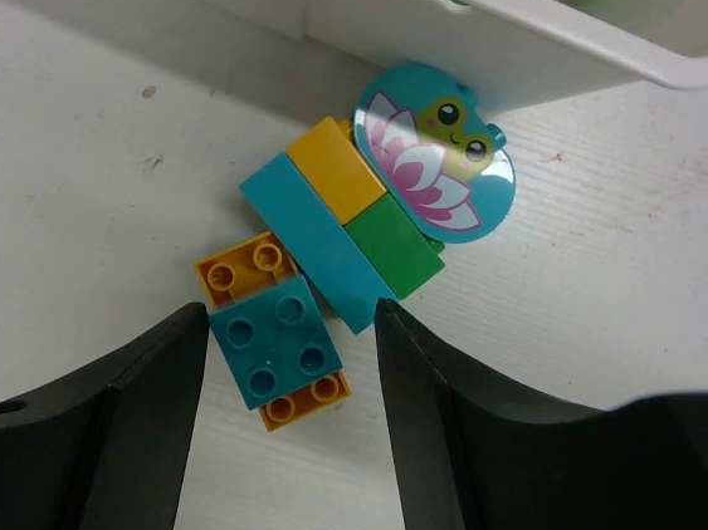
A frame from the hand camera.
### What's the distance to the yellow lego at pixel (323, 155) from the camera position? Report lengths in centimetres.
approximately 16.3 cm

### Estimate depth: the green lego at pixel (385, 234). Report lengths in centimetres.
approximately 16.5 cm

### How far does the yellow lego at pixel (323, 155) extend at its longest? Report lengths in centimetres.
approximately 3.1 cm

### Looking at the yellow lego at pixel (323, 155), how wide is it? Report lengths in centimetres.
approximately 1.9 cm

### I need the actual distance from the green lego at pixel (385, 234) to the yellow lego at pixel (323, 155), not the on-screen one. Report lengths in centimetres.
approximately 3.3 cm

### What's the real length of the green lego at pixel (385, 234), longest dimension? Report lengths in centimetres.
approximately 3.2 cm

